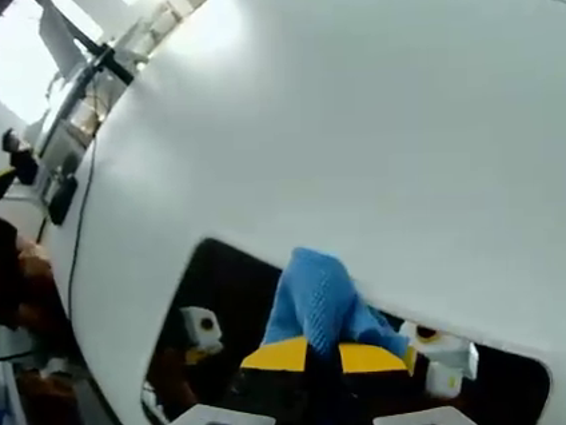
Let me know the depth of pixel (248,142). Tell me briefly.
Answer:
The range from the camera to pixel (248,142) is 0.220 m.
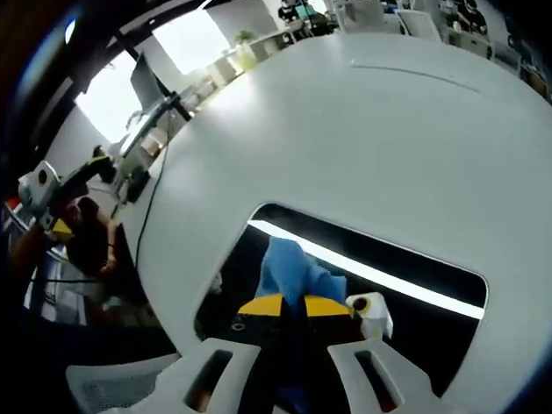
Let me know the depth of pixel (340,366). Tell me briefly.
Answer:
The range from the camera to pixel (340,366) is 0.042 m.
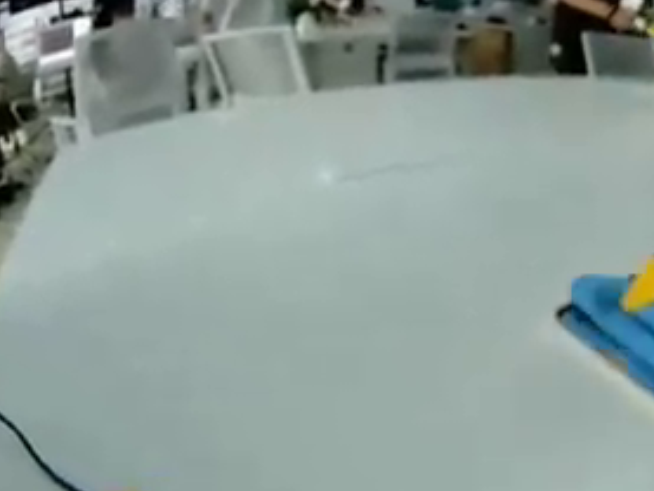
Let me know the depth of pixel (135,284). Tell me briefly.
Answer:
The range from the camera to pixel (135,284) is 0.476 m.
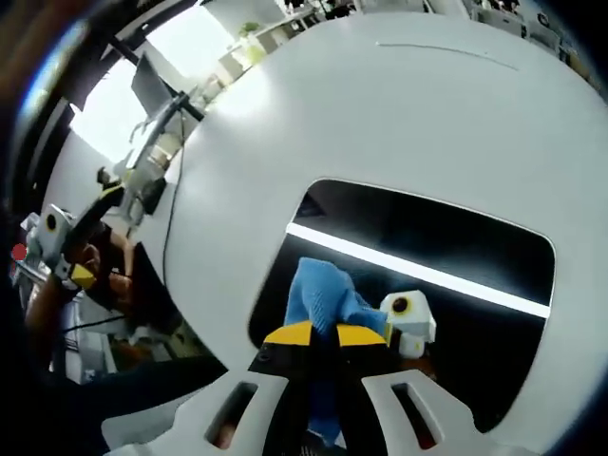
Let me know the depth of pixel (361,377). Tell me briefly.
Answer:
The range from the camera to pixel (361,377) is 0.057 m.
